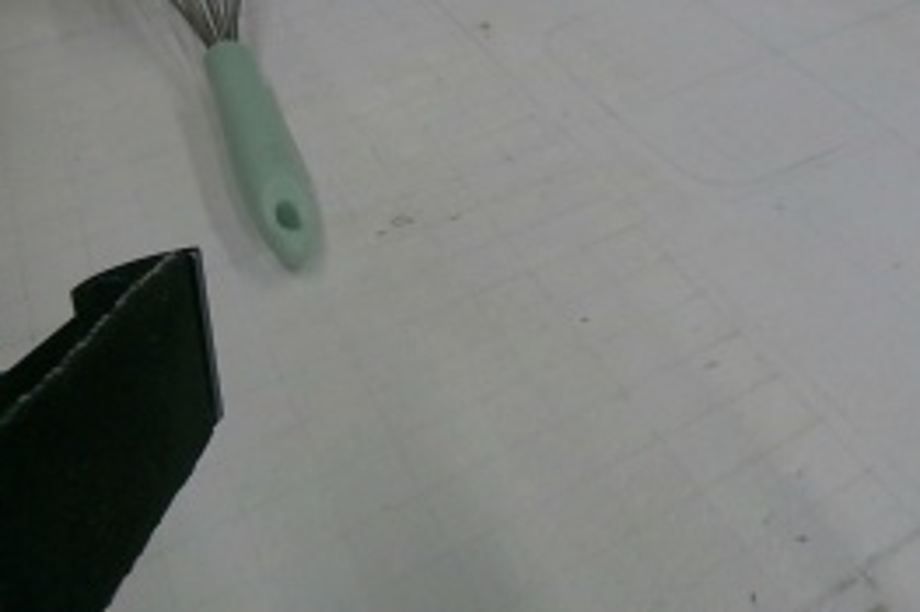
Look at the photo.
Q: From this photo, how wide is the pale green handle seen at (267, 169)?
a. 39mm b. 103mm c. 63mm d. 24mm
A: d
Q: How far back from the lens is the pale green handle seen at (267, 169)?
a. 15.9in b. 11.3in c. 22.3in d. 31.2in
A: b
